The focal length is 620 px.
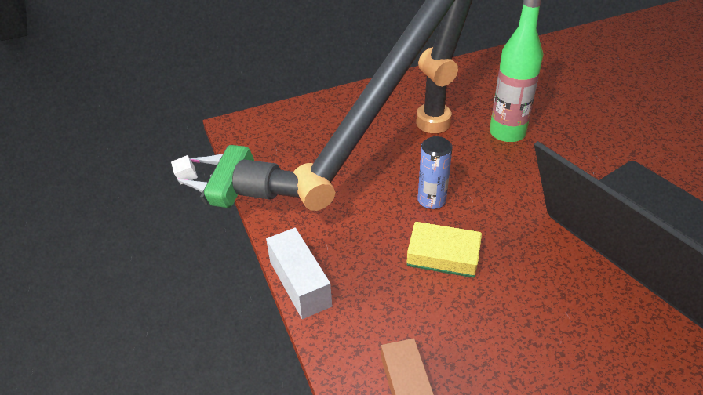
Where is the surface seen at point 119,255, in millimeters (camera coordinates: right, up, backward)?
(-837, -208, -2228)

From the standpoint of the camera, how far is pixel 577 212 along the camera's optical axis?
0.99 metres

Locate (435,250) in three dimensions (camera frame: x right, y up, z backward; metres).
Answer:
(0.137, -0.087, -1.012)

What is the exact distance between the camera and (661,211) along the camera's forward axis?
1097mm

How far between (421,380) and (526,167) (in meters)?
0.54

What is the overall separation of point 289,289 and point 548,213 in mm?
484

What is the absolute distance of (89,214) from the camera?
7.824 feet

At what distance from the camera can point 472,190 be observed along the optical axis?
1168 millimetres

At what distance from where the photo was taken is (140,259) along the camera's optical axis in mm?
2212

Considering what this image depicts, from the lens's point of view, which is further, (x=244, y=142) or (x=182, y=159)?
(x=244, y=142)

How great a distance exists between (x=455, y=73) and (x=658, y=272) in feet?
1.73

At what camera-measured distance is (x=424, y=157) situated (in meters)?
1.06

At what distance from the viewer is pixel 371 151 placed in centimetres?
125.8

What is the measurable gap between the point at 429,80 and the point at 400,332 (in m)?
0.53

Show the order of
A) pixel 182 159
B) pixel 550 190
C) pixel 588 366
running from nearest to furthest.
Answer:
pixel 588 366 < pixel 550 190 < pixel 182 159

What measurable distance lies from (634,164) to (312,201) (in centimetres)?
64.2

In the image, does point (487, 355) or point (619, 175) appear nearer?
point (487, 355)

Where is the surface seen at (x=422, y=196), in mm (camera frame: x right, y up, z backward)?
(129, 2, -1118)

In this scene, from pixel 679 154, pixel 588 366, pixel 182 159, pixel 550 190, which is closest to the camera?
pixel 588 366

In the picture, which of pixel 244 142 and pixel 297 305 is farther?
pixel 244 142

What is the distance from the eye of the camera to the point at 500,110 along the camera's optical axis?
1.23m

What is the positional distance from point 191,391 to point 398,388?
1.17 meters

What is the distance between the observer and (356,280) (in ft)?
3.33
